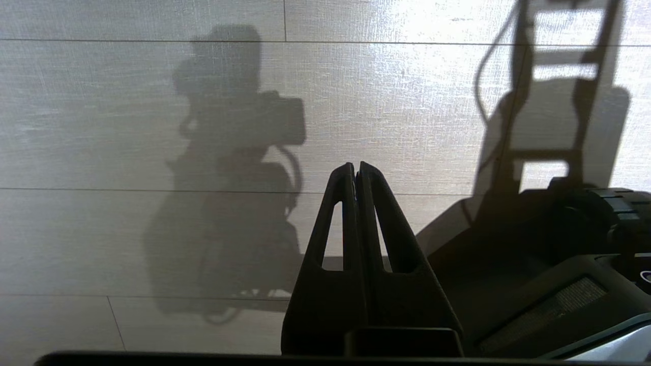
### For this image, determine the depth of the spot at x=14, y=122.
roughly 43.0 centimeters

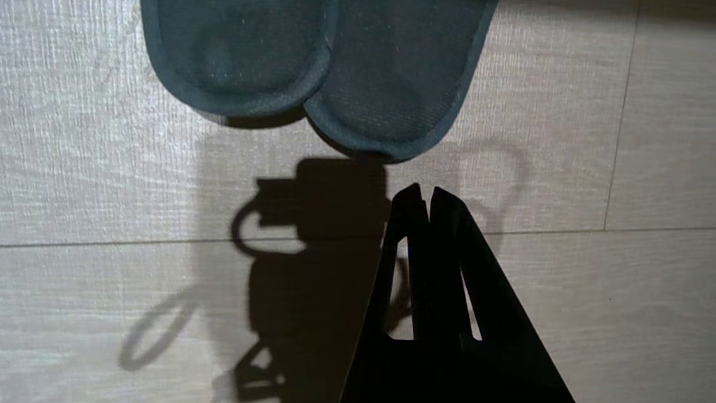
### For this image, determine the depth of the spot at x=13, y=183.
roughly 21.0 centimeters

